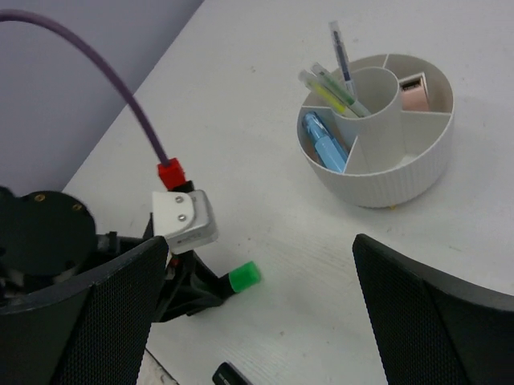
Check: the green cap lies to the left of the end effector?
yes
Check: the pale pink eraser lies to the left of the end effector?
no
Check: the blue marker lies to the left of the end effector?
no
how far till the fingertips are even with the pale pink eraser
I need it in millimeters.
approx. 186 mm
